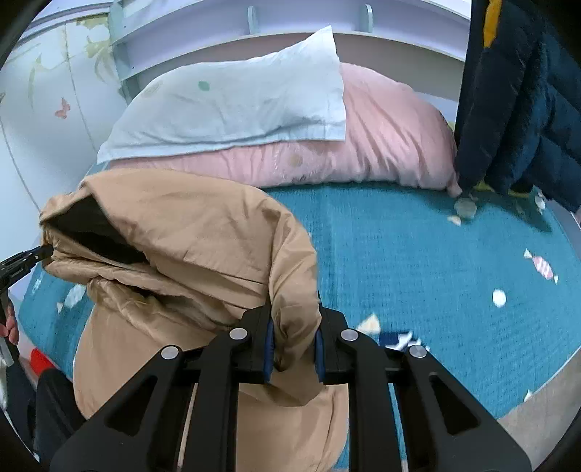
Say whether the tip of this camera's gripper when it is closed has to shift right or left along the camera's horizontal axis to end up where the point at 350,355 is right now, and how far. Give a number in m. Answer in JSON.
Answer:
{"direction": "right", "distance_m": 0.020}

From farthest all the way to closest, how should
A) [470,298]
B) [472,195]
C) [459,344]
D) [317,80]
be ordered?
[472,195], [317,80], [470,298], [459,344]

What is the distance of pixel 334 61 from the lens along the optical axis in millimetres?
419

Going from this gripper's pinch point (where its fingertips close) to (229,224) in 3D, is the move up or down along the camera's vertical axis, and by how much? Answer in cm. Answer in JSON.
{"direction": "up", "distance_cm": 4.4}

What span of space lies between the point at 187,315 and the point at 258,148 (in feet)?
1.39

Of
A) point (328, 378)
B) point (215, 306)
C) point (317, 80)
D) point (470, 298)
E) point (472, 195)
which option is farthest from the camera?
point (472, 195)

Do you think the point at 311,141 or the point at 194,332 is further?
the point at 311,141

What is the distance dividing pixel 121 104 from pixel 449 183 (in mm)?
1384

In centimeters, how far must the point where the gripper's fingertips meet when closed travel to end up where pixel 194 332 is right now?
8.9

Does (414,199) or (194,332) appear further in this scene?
(414,199)

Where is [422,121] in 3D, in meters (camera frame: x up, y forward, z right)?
(0.277, 0.414, 0.313)

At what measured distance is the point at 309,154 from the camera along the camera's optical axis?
1.492 feet

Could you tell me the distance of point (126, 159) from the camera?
492 mm

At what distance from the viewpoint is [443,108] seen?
771mm

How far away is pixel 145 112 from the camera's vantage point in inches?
18.16

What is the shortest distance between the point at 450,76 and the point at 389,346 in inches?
43.97

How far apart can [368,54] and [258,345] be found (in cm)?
102.9

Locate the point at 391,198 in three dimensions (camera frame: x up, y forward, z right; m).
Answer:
(0.100, 0.522, 0.253)

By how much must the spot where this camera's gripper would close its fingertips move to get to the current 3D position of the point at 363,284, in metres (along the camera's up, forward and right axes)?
(-0.048, 0.258, 0.130)

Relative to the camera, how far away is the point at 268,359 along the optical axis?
0.07 meters

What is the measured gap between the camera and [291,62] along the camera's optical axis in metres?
0.45

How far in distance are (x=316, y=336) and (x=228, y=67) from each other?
0.69 meters

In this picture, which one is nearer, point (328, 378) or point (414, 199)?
point (328, 378)

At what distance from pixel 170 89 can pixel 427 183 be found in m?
0.72

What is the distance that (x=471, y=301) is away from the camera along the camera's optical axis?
32.7 centimetres

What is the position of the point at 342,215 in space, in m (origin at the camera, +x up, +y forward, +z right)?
(0.049, 0.499, 0.117)

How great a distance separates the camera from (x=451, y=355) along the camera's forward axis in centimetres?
26.9
